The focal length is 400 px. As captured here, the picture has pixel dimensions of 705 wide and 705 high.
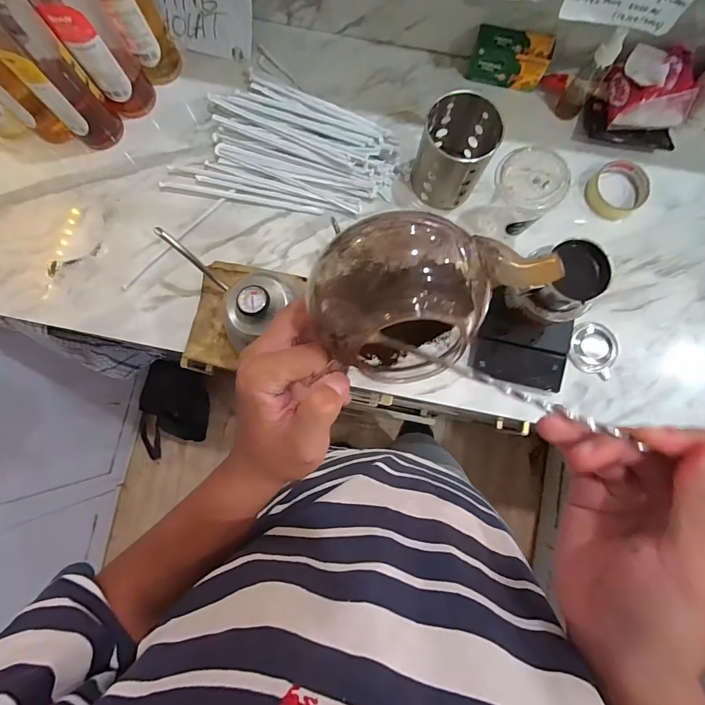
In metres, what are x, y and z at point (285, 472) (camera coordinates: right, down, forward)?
(-0.044, 0.079, 0.263)

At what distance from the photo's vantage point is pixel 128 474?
1.364 meters

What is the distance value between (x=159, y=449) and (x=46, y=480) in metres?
0.357

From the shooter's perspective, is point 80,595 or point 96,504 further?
point 96,504

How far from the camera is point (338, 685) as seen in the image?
179 mm

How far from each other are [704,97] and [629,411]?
0.453 m

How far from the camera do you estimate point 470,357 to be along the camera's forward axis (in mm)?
589

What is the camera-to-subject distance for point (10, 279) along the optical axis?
0.592 metres

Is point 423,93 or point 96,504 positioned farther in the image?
point 96,504

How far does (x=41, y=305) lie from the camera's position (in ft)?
1.974

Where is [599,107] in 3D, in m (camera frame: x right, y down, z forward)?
(0.385, -0.382, 0.627)

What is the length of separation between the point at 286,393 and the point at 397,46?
66.9 centimetres

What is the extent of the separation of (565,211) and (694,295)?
22.5 cm

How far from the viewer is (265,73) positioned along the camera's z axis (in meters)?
0.642

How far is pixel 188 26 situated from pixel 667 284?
0.848 metres

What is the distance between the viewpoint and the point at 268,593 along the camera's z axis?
0.232m

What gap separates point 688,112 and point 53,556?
5.408ft

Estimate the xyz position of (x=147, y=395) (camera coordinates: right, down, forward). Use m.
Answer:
(-0.674, 0.143, 1.325)

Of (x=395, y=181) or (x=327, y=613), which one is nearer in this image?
(x=327, y=613)

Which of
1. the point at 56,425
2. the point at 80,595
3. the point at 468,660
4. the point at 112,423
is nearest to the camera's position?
the point at 468,660

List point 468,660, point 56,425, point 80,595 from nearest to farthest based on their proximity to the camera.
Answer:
point 468,660
point 80,595
point 56,425

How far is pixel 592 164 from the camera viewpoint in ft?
2.041

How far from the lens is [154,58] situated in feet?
1.975
